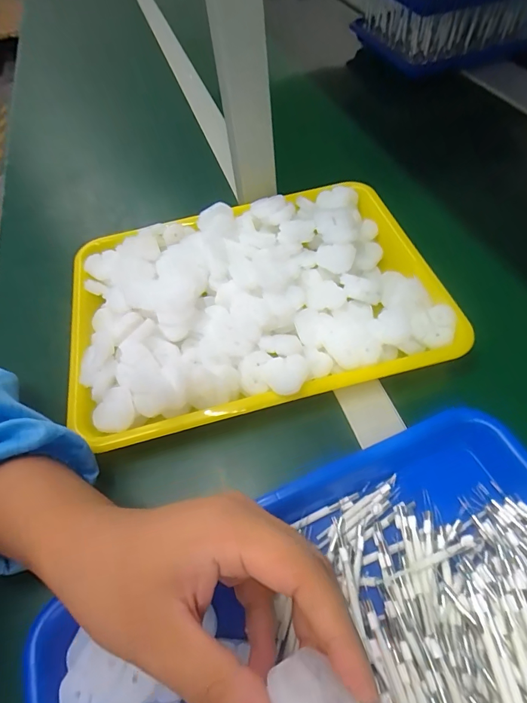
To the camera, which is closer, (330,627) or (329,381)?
(330,627)

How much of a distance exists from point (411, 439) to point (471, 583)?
92 mm

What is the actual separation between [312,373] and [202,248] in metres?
0.168

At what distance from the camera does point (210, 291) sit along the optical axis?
0.376 m

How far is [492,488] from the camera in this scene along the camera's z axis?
27.4 centimetres

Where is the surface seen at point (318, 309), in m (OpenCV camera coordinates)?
(0.048, -0.037, 0.349)

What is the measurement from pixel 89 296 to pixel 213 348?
0.481 feet

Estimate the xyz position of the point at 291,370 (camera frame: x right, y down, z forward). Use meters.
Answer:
(0.022, 0.016, 0.317)

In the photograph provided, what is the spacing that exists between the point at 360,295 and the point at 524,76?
677 millimetres

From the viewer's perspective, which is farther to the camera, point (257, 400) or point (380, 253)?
point (380, 253)

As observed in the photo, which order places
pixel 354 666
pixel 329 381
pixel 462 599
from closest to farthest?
pixel 354 666 → pixel 462 599 → pixel 329 381

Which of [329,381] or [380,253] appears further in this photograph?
[380,253]

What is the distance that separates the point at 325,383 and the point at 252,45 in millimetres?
309

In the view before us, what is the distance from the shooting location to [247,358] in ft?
1.078

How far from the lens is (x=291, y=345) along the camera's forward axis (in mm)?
333

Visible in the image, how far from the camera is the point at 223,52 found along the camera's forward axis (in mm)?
372

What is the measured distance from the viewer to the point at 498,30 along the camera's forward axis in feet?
2.086

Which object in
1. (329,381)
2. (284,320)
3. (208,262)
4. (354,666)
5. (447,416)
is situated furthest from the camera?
(208,262)

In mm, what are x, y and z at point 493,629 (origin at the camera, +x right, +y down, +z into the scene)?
(118, 143, 202)

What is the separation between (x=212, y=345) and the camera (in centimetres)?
33.3

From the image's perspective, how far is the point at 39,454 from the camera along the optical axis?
24.8 centimetres

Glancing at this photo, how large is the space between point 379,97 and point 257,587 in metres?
0.824

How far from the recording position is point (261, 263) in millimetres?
353
